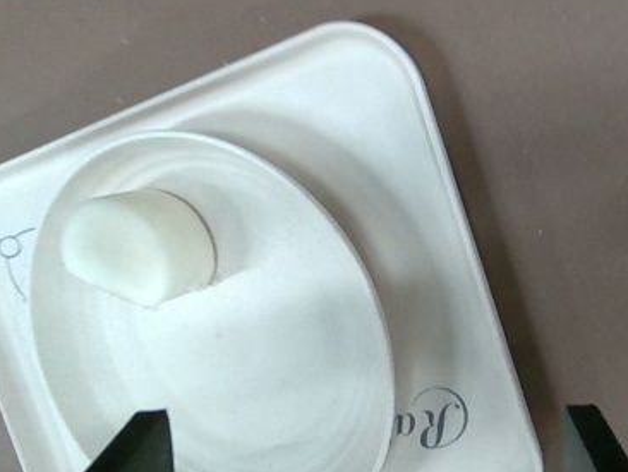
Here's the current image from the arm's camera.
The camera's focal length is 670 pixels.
How far left or right of the fingertips is the tray @ (443,261) in centimeters? Return JSON. Count left as positive. -> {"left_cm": -2.4}
How far left or right of the fingertips is the bun @ (138,242) in centimeters? Return JSON. Use signs: + is left. -> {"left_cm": 10.9}
How far left or right of the fingertips is the plate @ (235,363) in centimeters? Return JSON. Positive means left. -> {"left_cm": 7.4}
Report the depth value at the bun @ (138,242). [centimeters] Return JSON. -> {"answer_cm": 29.2}
Please estimate how far the plate @ (235,363) lies ahead of the gripper tips along its pointing axis. [centimeters] Return JSON. -> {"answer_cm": 15.5}
